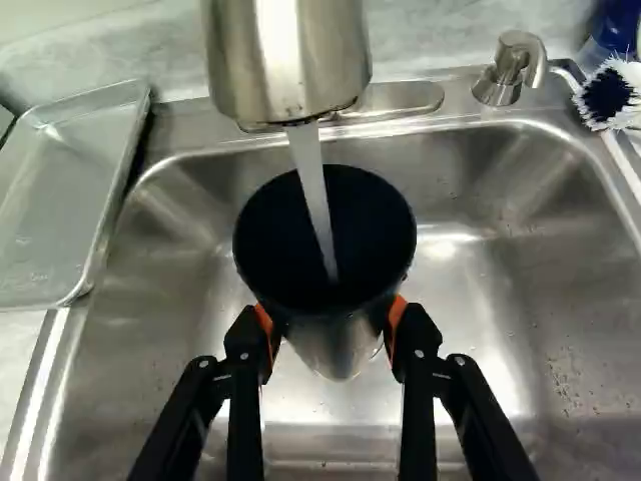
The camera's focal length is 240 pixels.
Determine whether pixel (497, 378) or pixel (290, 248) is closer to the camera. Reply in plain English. Pixel (290, 248) is closer.
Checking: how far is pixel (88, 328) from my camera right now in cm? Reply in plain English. 22.6 cm, roughly.
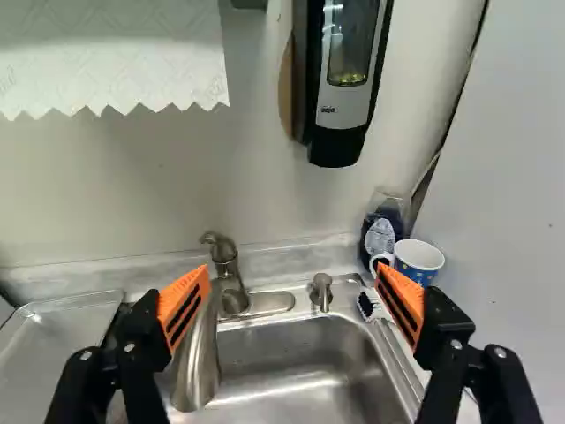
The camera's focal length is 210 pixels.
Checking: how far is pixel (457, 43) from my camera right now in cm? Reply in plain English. 33.4 cm, roughly.
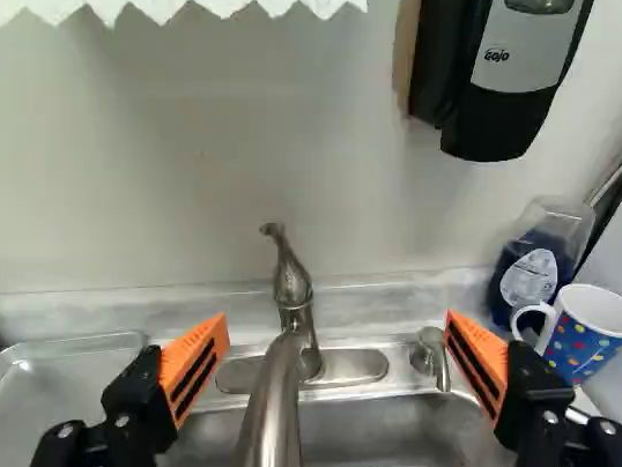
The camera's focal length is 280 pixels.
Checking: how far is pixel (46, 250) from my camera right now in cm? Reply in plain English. 41.5 cm, roughly.
